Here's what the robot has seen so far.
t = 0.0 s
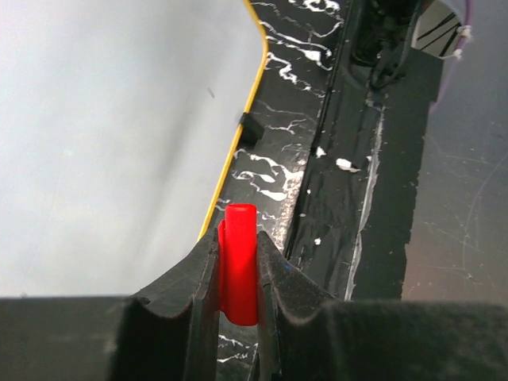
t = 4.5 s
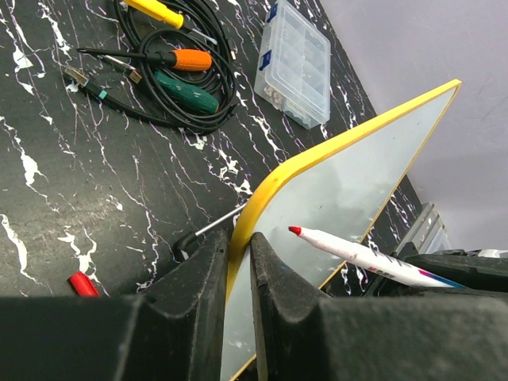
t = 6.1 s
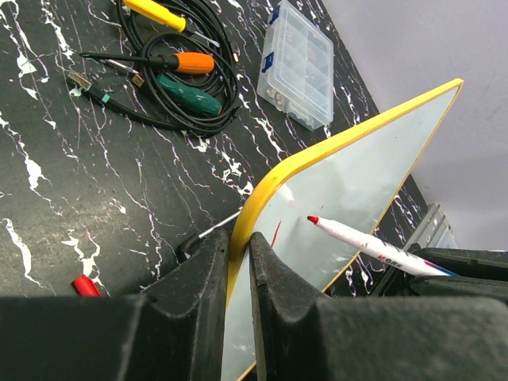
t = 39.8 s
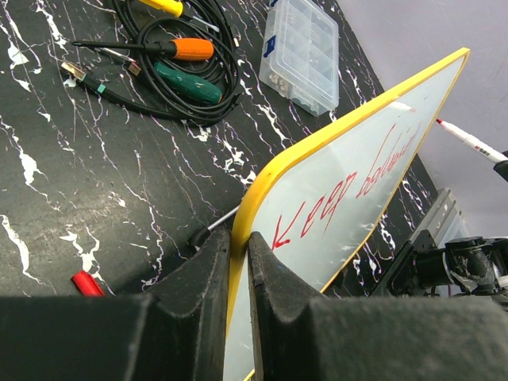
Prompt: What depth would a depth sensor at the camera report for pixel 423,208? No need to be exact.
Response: 730 mm

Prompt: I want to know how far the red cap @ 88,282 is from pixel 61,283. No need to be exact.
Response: 20 mm

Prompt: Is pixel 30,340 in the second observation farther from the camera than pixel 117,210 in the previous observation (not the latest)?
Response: no

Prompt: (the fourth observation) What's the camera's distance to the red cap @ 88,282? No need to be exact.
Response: 283 mm

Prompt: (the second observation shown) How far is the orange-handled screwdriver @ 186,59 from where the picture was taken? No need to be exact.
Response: 423 mm

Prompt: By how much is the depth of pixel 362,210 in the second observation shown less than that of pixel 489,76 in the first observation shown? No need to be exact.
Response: 126 mm

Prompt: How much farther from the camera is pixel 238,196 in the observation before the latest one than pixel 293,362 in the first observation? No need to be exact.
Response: 393 mm

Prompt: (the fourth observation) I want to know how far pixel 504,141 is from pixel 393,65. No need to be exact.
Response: 276 mm

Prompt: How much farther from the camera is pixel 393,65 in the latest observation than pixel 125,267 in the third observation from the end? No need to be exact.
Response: 460 mm

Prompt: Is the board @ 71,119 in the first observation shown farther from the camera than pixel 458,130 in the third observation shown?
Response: no

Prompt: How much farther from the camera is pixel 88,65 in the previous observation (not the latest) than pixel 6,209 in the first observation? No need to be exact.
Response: 195 mm

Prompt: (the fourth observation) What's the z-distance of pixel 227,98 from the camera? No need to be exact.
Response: 445 mm

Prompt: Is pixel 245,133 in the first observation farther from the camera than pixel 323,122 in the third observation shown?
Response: no

